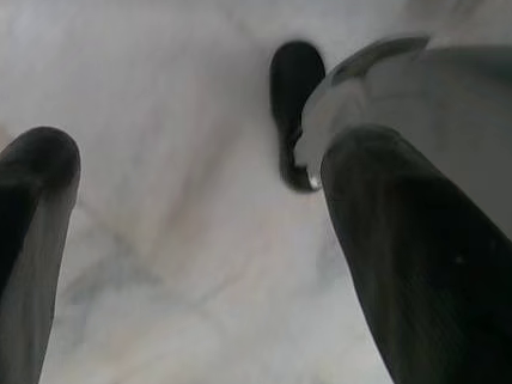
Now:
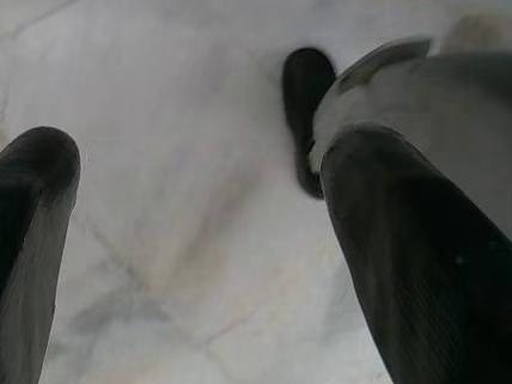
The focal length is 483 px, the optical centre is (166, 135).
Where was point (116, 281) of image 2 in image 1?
[104, 248]
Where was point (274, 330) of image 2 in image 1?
[266, 285]
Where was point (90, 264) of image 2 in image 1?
[76, 234]
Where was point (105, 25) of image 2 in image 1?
out of view
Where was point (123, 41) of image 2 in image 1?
[89, 4]
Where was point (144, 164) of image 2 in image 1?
[121, 127]
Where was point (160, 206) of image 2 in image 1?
[141, 168]
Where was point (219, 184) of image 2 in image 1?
[198, 141]
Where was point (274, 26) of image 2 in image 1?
out of view
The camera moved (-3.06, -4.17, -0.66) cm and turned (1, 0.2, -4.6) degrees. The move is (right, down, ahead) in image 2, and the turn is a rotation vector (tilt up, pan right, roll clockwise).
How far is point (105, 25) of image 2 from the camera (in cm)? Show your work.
In image 1: out of view, so can't triangulate
Estimated depth ≈ 60.1 cm
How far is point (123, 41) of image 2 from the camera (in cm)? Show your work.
In image 1: (89, 4)
Lens distortion: small
Without the rotation = (89, 4) rotated by (-1, -0.2, 4.6) degrees = (98, 7)
Shift in y = 7 − 41 = -34 px
Pixels from centre = 7 − 135 = -128 px
Depth = (focal length × move down − pixels from centre × move ahead) ÷ shift = (483 × (-4.17) − (-128) × (-0.66)) ÷ (-34) = (-2014.11 − 84.48) ÷ (-34) = -2098.59 ÷ (-34) = 61.7 cm
